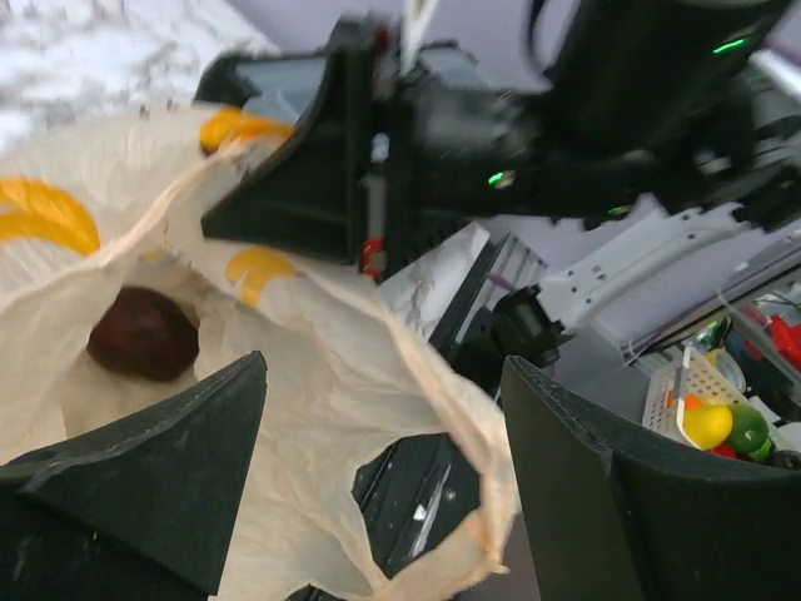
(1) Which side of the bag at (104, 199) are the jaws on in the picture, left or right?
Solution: right
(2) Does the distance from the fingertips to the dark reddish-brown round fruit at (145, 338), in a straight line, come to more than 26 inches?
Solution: No
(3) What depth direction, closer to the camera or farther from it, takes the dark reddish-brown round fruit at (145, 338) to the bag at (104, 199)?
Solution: closer
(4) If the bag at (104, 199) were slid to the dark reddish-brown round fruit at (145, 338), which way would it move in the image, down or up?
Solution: down
